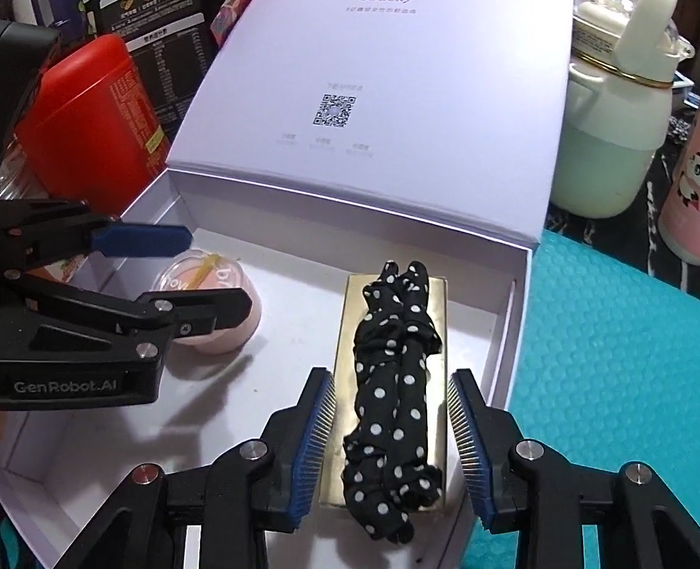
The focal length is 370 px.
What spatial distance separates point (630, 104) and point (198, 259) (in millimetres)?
256

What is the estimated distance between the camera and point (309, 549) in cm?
13.4

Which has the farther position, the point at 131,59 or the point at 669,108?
the point at 131,59

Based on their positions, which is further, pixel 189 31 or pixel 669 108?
pixel 189 31

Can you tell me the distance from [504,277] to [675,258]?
182 mm

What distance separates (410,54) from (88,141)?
0.200 meters

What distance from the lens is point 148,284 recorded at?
0.225m

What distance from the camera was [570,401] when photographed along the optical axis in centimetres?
15.4

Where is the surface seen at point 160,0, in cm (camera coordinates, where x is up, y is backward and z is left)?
(21.4, -19.8, 15.5)

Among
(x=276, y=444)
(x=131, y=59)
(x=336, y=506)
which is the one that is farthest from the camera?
(x=131, y=59)

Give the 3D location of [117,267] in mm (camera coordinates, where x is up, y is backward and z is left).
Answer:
(10, -198, 144)

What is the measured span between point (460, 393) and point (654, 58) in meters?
0.203

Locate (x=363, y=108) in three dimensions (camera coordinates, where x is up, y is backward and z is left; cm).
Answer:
(8.8, -17.2, -0.5)

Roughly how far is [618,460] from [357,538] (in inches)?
5.07

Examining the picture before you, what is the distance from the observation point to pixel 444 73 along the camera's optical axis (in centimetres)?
16.1

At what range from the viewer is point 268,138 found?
0.187 meters

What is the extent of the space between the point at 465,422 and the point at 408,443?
0.016 metres

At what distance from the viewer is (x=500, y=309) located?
0.175 m

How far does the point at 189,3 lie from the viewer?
20.5 centimetres

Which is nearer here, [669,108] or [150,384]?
[150,384]

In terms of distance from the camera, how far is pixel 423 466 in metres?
0.095

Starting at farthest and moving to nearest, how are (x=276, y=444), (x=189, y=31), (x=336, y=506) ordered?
1. (x=189, y=31)
2. (x=336, y=506)
3. (x=276, y=444)

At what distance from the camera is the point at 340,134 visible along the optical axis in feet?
0.571
